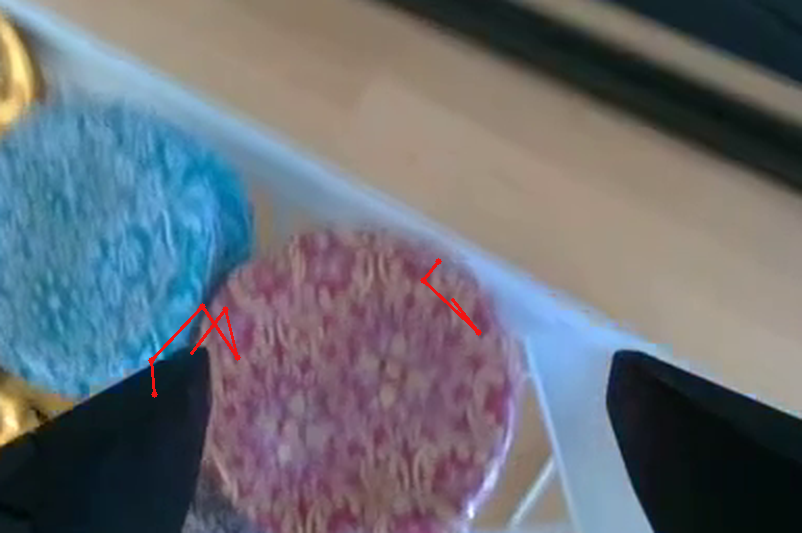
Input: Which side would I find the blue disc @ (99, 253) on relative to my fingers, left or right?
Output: left
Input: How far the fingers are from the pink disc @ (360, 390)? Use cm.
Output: 1.7 centimetres
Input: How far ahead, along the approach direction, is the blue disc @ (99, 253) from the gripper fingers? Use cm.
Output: 3.1 centimetres
